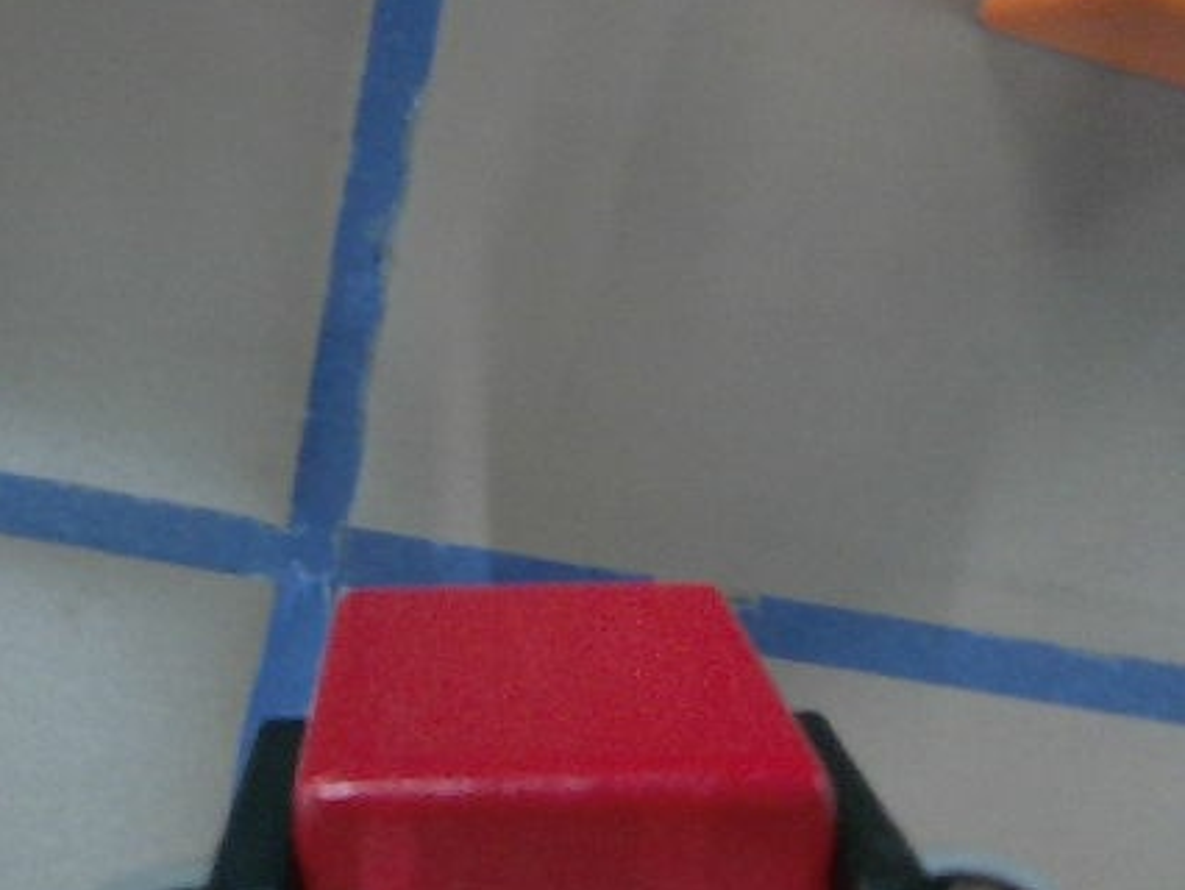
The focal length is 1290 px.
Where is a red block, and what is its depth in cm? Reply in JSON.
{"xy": [563, 785], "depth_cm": 12.2}
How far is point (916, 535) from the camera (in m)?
0.20
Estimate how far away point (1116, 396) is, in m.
0.20
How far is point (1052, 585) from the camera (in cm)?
20.2
